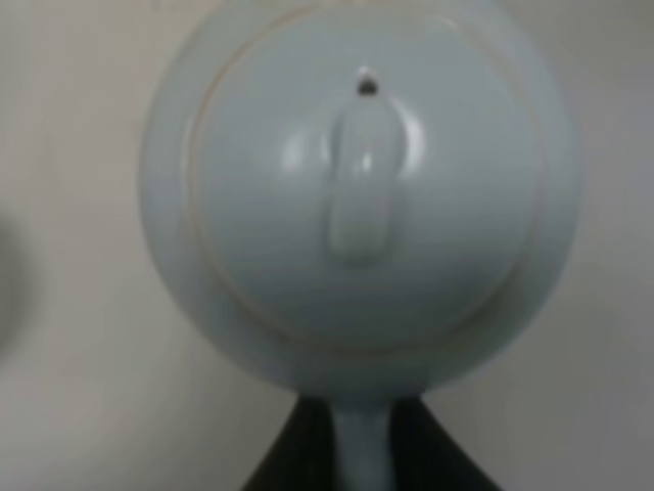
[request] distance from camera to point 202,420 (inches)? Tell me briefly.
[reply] Measured from the camera, point 202,420 is 9.5in away.
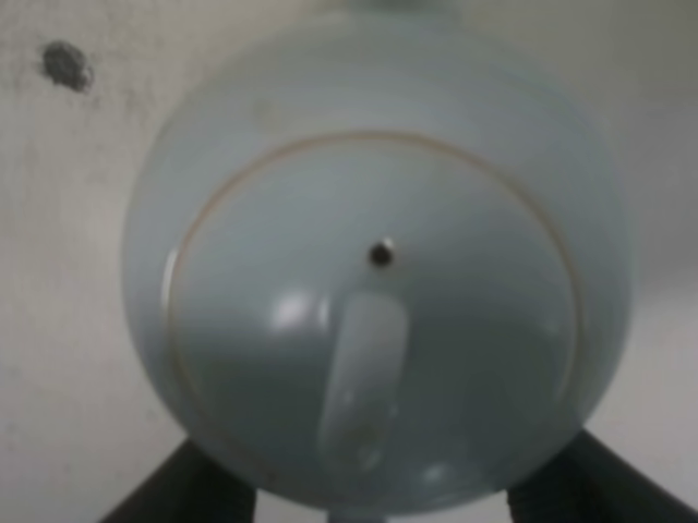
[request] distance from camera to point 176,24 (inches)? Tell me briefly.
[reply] Measured from the camera, point 176,24 is 5.7in away.
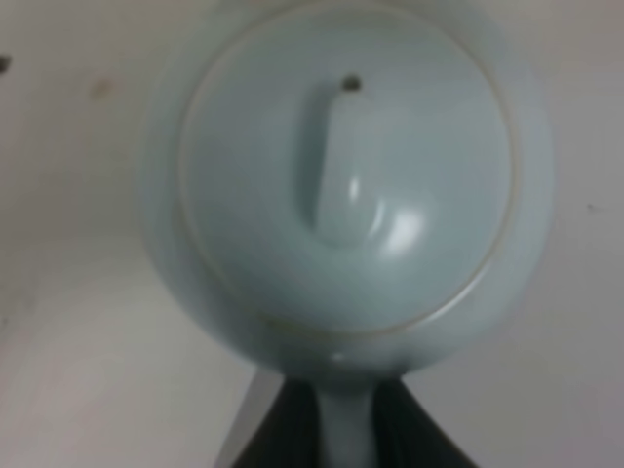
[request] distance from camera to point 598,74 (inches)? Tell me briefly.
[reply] Measured from the camera, point 598,74 is 11.3in away.
